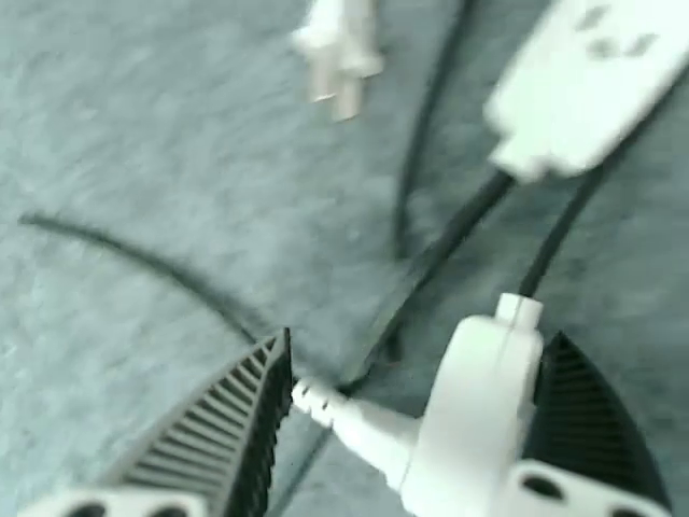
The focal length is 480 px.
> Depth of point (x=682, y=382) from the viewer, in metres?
The depth is 0.122 m.
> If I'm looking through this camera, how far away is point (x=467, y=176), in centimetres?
Depth: 13.9 cm.
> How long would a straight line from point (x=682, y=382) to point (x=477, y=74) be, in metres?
Close to 0.098 m.
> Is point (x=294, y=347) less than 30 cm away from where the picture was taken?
Yes
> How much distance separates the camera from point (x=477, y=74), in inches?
It's roughly 5.5 in from the lens.
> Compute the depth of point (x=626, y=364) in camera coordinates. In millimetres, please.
About 126 mm from the camera.
